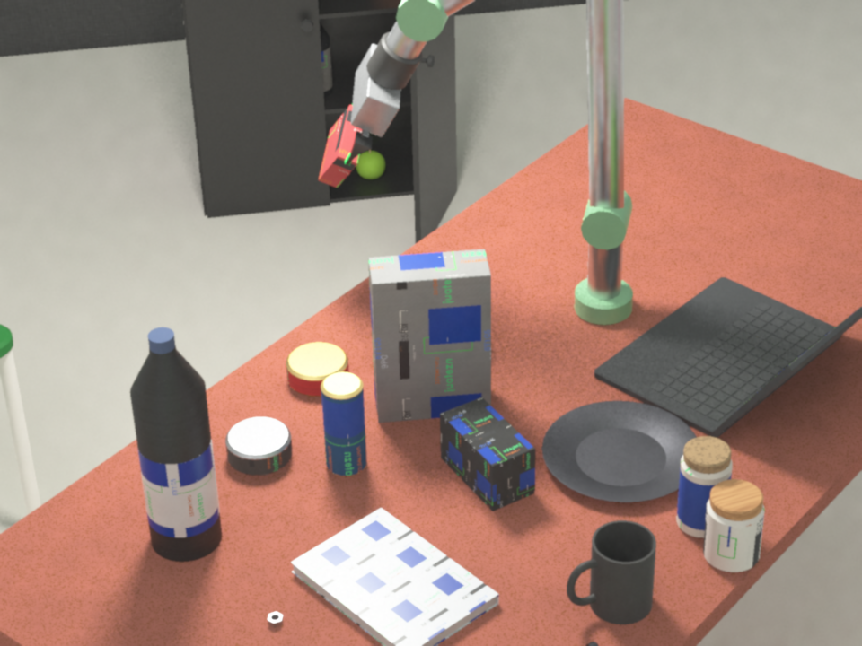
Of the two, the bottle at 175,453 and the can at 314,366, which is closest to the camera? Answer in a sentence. Comparing the bottle at 175,453 with the can at 314,366, the nearer to the camera is the bottle.
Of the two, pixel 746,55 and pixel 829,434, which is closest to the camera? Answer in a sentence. Comparing pixel 746,55 with pixel 829,434, the nearer to the camera is pixel 829,434.
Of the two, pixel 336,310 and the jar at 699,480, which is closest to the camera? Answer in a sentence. Comparing pixel 336,310 with the jar at 699,480, the nearer to the camera is the jar at 699,480.
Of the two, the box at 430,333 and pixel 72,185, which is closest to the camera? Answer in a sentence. Comparing the box at 430,333 with pixel 72,185, the nearer to the camera is the box at 430,333.
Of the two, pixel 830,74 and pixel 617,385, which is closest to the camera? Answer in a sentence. Comparing pixel 830,74 with pixel 617,385, the nearer to the camera is pixel 617,385.
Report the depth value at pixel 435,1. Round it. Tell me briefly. The depth of pixel 435,1 is 2.5 m.
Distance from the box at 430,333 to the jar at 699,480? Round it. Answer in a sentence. The distance separating the jar at 699,480 and the box at 430,333 is roughly 0.4 m.
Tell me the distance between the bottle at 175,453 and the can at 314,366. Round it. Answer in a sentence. Taking depth into account, the bottle at 175,453 and the can at 314,366 are 0.4 m apart.
